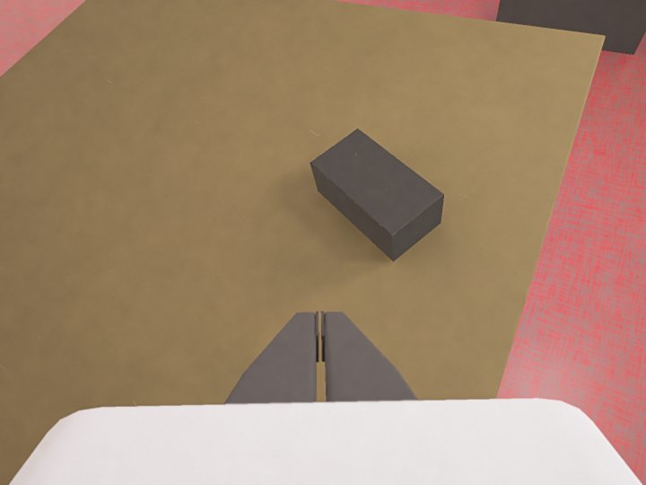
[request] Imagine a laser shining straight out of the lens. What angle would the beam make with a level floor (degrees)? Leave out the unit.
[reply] 58
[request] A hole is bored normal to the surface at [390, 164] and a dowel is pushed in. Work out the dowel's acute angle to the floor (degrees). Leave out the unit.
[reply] 90
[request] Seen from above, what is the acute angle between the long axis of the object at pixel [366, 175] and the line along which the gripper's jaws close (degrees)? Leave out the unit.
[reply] 53
